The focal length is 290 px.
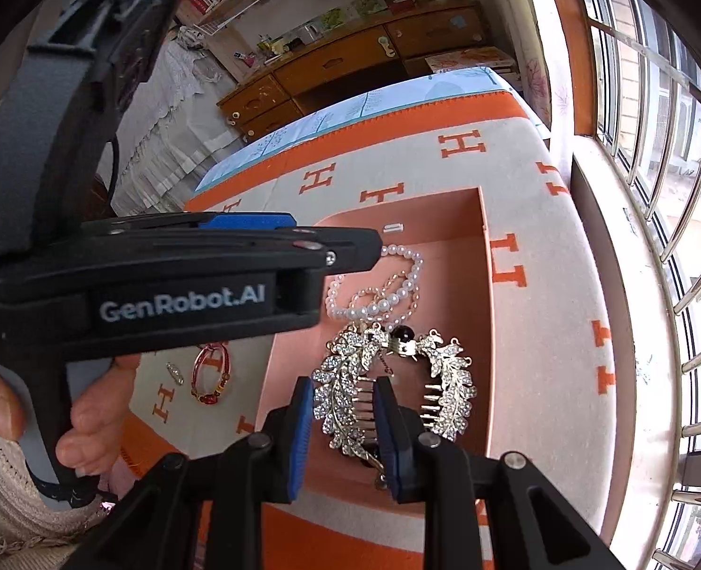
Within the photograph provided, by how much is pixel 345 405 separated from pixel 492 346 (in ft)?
0.227

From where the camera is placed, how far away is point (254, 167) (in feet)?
1.535

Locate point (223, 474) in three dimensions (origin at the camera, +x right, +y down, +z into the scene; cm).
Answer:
(-3.3, 4.8, 5.7)

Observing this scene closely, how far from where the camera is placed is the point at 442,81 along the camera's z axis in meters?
0.352

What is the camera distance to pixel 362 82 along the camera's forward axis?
3.237ft

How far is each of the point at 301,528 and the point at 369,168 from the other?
33.7 centimetres

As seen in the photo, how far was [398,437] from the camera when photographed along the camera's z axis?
0.078 metres

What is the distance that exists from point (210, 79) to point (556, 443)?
1.725 metres

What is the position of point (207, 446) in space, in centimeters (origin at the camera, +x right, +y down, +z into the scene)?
(-13.4, 14.8, 21.3)

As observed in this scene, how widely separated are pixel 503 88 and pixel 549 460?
1.357ft

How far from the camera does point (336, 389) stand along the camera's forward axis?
12.0 cm

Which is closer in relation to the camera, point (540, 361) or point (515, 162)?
point (540, 361)

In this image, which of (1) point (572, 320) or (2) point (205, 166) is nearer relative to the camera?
(1) point (572, 320)

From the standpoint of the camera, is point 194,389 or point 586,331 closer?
point 586,331

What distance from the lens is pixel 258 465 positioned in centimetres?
6.5

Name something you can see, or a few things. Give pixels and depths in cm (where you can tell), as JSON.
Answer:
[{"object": "white pearl bracelet", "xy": [411, 276]}, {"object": "pink tray", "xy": [482, 248]}, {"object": "red bracelet", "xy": [210, 372]}, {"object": "rhinestone leaf hair comb", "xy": [341, 389], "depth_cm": 12.0}, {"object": "pin", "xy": [174, 374], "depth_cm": 28.8}]

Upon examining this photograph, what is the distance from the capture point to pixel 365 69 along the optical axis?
88.7 centimetres

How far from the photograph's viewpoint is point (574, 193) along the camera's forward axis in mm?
635
